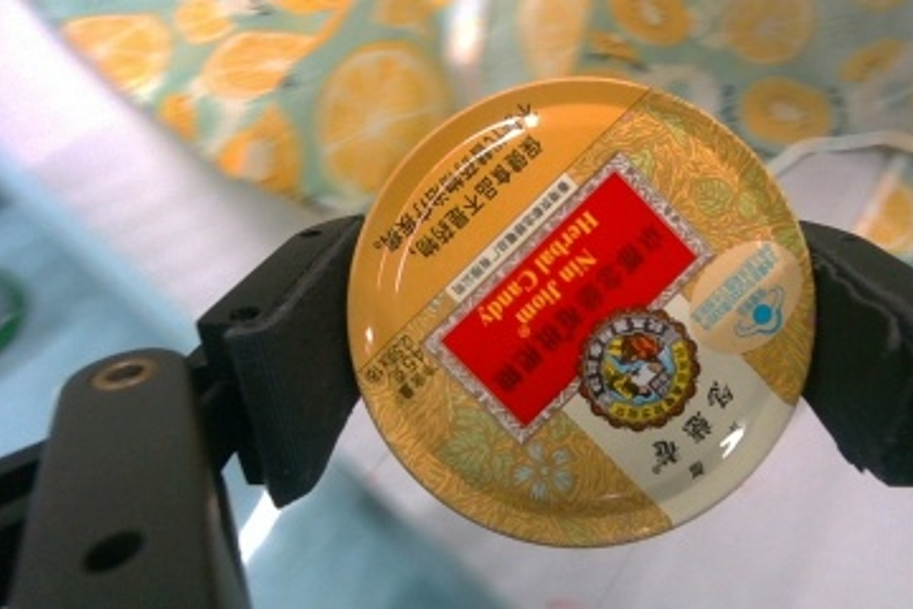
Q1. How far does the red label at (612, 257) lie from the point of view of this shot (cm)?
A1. approx. 7 cm

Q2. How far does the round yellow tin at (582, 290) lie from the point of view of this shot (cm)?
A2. approx. 7 cm

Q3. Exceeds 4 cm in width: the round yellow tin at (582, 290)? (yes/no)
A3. yes

